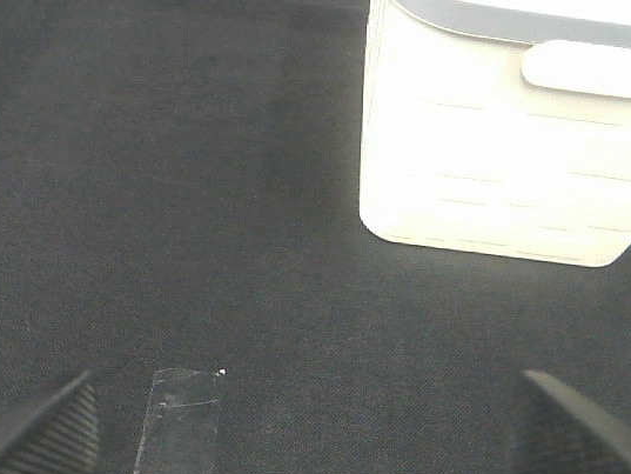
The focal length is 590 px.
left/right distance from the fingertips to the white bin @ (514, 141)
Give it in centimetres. right 13.7
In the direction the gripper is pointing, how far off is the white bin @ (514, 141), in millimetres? 268
